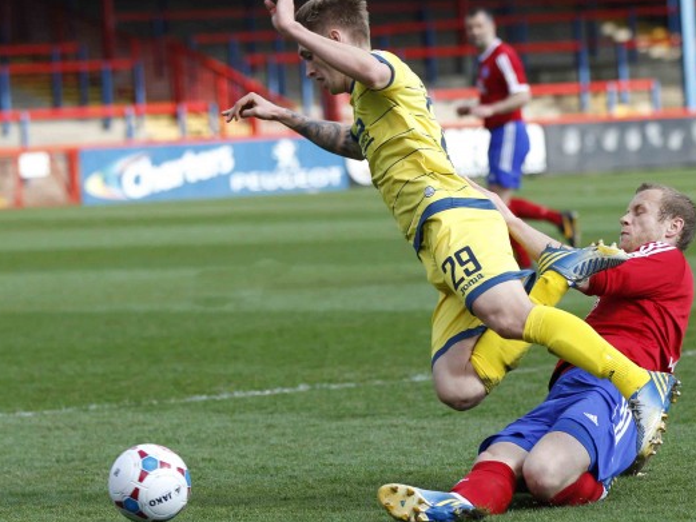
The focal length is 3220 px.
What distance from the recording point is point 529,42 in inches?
2881

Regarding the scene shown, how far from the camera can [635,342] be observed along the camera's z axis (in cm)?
1053

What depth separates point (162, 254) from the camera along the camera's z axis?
3139cm

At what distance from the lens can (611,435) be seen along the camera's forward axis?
32.8 feet

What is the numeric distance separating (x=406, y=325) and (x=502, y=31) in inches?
2123

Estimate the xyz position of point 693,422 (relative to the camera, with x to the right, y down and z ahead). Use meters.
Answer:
(1.37, 0.64, 12.72)

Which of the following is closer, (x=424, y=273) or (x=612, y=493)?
(x=612, y=493)

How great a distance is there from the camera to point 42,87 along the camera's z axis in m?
63.0

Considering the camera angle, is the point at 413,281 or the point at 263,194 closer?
the point at 413,281

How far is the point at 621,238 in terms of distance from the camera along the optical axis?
10995mm

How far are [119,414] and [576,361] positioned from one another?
5102mm

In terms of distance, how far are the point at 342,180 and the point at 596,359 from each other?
41931 millimetres

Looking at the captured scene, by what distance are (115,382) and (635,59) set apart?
5567 centimetres

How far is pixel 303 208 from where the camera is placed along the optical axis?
4246 centimetres

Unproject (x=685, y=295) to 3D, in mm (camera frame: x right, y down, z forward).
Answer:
(1130, 116, 10756)

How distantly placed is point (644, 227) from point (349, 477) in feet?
4.47

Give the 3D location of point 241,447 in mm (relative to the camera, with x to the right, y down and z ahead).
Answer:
(-419, 734, 12636)

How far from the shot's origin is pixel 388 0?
75.2m

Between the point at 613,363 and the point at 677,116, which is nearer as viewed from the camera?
the point at 613,363

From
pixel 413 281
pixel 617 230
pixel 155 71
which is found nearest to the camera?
pixel 413 281

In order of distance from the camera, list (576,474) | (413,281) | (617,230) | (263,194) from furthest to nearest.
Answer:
(263,194)
(617,230)
(413,281)
(576,474)

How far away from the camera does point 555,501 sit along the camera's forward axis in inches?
389

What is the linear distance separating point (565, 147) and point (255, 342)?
113ft
